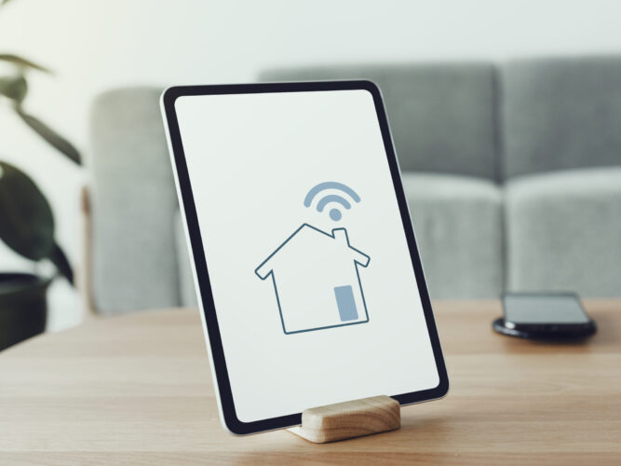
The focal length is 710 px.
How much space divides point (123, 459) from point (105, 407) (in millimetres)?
92

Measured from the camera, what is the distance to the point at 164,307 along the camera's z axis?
180 cm

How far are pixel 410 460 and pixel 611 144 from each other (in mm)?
1956

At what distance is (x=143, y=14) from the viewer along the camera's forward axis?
249cm

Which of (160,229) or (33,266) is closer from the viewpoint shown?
(160,229)

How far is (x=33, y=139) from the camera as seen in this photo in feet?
8.43

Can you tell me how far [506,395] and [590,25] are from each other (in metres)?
2.22

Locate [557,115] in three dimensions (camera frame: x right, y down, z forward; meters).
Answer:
(0.74, -0.35, 2.13)

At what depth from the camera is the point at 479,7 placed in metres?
2.41

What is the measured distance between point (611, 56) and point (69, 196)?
1.87 meters

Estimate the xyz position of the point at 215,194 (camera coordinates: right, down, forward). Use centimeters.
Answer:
(-6, -2, 45)

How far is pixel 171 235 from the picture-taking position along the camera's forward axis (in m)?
1.79

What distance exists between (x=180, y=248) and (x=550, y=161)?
1.13 meters

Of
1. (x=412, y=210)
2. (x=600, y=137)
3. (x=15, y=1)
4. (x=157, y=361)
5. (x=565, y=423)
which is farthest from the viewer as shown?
(x=15, y=1)

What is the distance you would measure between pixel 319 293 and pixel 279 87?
0.15 meters

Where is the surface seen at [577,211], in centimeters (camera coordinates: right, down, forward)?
(61, -5, 163)

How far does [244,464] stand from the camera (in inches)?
15.1

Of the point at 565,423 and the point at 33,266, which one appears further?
the point at 33,266

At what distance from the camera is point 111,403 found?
48 cm

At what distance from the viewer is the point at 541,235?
1647mm

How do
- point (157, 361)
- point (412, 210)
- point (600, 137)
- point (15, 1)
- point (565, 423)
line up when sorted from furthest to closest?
point (15, 1) → point (600, 137) → point (412, 210) → point (157, 361) → point (565, 423)

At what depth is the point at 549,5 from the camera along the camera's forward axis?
7.85ft

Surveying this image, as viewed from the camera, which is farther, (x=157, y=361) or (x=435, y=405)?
(x=157, y=361)
